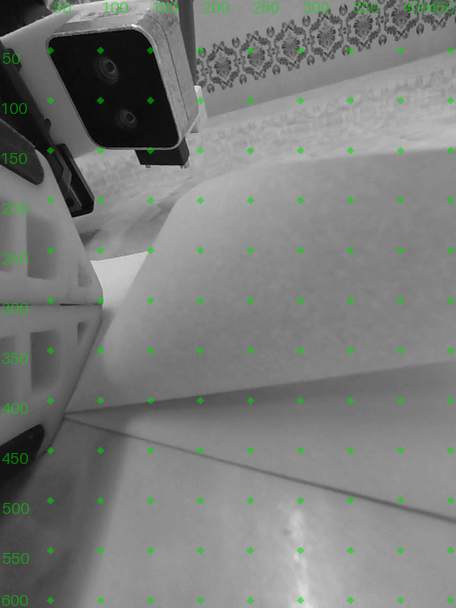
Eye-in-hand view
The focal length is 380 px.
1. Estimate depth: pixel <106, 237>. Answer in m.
0.17 m
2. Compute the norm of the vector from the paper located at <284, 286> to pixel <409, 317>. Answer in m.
0.02 m
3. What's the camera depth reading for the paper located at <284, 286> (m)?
0.07 m
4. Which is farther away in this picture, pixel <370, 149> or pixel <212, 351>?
pixel <370, 149>
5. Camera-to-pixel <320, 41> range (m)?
0.62 m
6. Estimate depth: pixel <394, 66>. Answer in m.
0.57 m
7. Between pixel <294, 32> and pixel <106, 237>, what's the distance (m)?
0.64 m
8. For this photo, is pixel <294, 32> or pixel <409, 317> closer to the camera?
pixel <409, 317>
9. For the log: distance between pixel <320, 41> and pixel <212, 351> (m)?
0.73 m
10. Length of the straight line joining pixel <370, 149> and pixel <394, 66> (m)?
0.52 m
